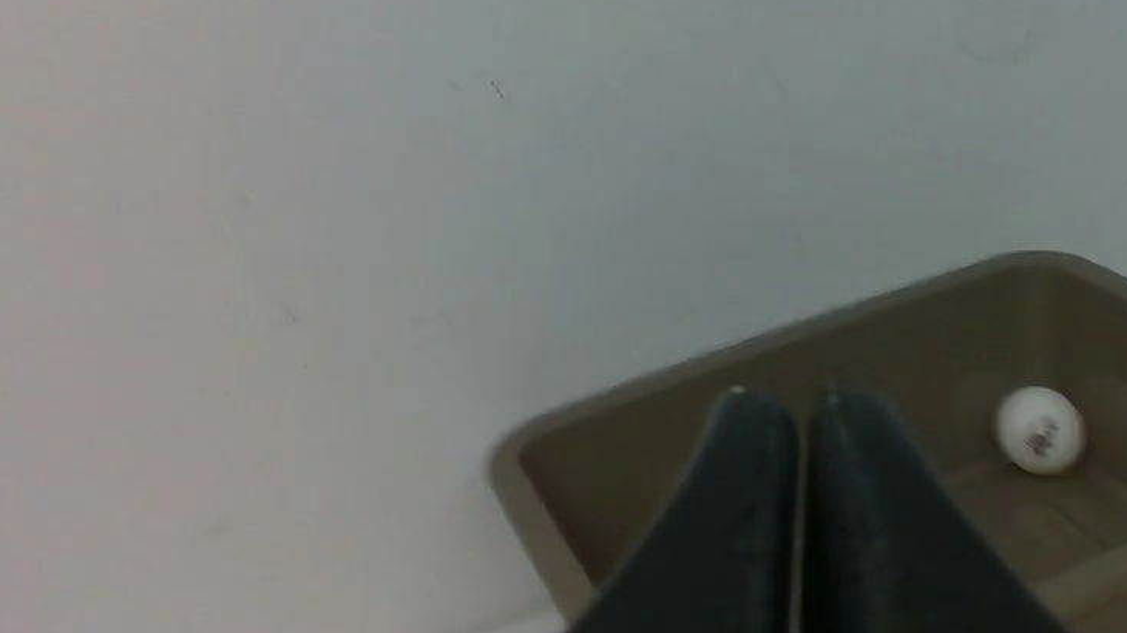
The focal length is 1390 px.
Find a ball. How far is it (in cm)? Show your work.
Pixel: (1042, 431)
Endpoints: (996, 429), (1084, 429)
Size in pixels = 1084 − 996 = 88 px
Real size ≈ 3.7 cm
Distance from the camera = focal length × real size / size in pixels = 1390 × 3.7 / 88 = 58.4 cm
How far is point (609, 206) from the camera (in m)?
0.538
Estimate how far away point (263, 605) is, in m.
0.525
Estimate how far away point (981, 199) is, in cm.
60.8
